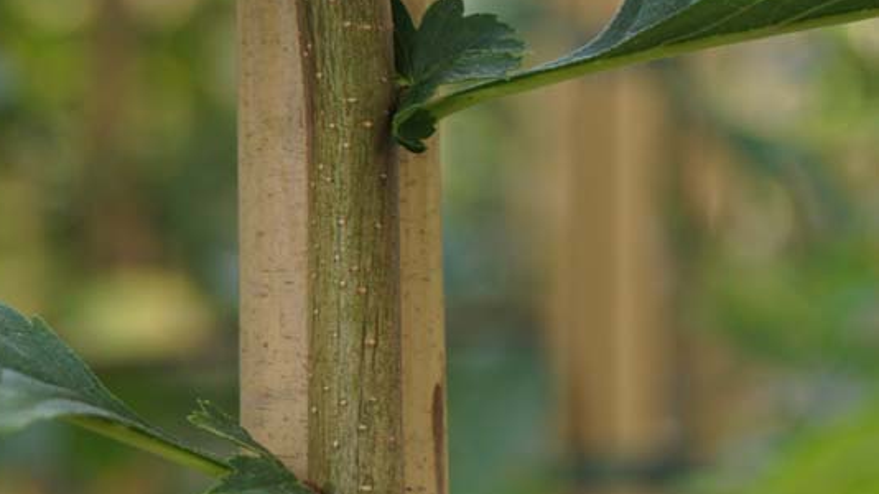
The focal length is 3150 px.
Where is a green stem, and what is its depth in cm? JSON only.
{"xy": [153, 445], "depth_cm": 38.5}
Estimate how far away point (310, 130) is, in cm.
38.9
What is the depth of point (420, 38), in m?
0.390
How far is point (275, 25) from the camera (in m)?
0.401
